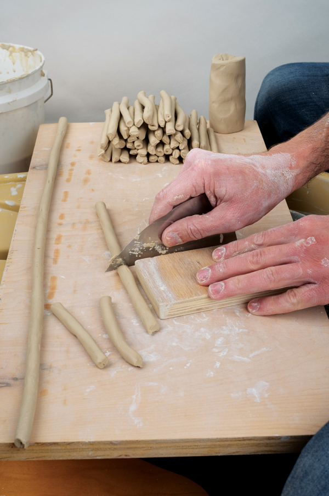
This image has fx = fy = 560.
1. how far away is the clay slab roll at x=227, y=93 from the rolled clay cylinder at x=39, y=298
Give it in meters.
The estimated distance from the clay slab roll at x=227, y=93 to the rolled clay cylinder at x=39, y=298 is 0.400 meters.
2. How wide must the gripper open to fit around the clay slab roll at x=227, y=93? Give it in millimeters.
The width of the clay slab roll at x=227, y=93 is 49 millimeters.
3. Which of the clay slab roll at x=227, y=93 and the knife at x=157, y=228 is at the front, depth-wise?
In the comparison between the clay slab roll at x=227, y=93 and the knife at x=157, y=228, the closer to the camera is the knife.
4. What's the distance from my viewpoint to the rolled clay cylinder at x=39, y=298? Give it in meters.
In camera coordinates, the rolled clay cylinder at x=39, y=298 has a depth of 0.513 meters.
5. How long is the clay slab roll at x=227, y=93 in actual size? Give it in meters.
The actual length of the clay slab roll at x=227, y=93 is close to 0.109 meters.
